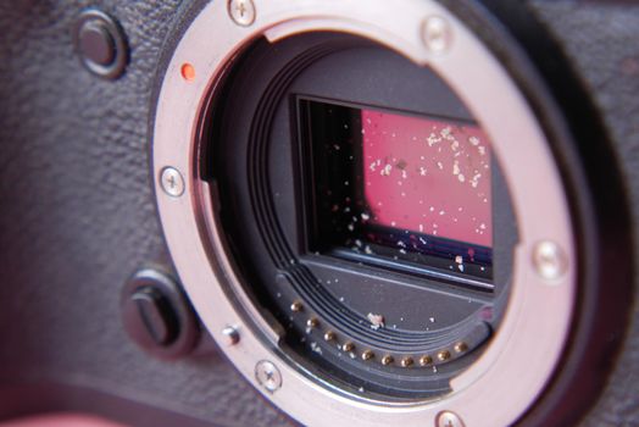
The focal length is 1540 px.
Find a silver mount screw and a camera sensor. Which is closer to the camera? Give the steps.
Silver mount screw: at (549, 260), depth ≈ 15.1 cm
Camera sensor: at (399, 189), depth ≈ 17.2 cm
Compare the depths: 15.1 < 17.2
Closer to the camera: silver mount screw
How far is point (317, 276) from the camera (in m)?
0.180
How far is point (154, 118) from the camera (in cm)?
17.8
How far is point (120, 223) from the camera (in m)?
0.196
